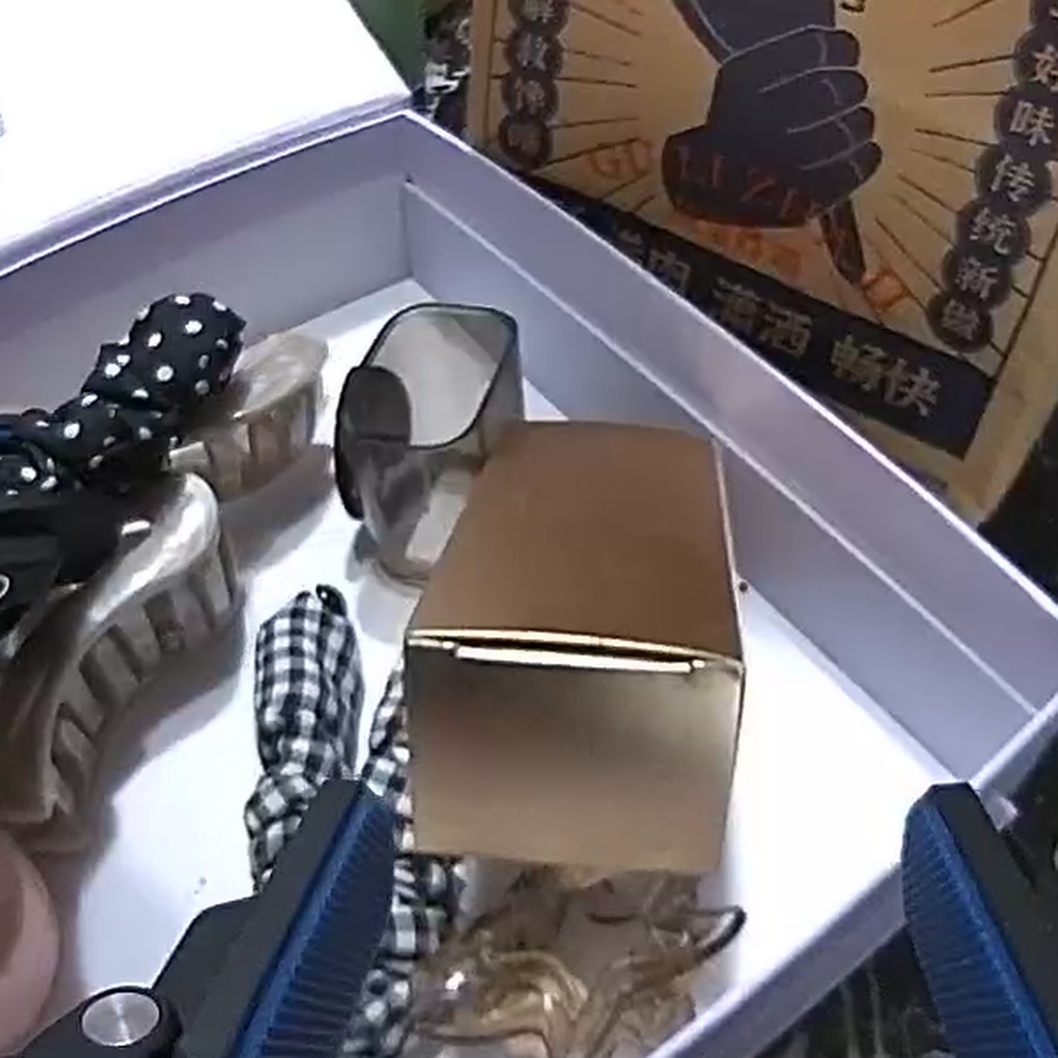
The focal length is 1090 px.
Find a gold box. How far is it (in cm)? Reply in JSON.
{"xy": [576, 675], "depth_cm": 13.6}
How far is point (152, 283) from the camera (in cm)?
24.9
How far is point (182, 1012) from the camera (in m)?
0.076
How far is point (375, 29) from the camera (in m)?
0.336
